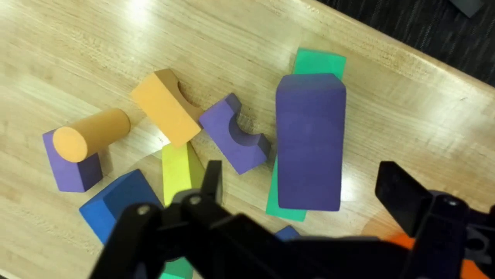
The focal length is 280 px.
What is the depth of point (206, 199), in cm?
11.4
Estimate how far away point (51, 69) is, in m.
0.345
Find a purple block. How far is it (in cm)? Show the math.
Pixel: (311, 143)
Opposite edges: (278, 142), (343, 142)
Size in pixels = 343 - 278 = 65 px
Real size ≈ 3.5 cm
Distance = focal length × real size / size in pixels = 280 × 3.5 / 65 = 15.1 cm
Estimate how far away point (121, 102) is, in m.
0.343
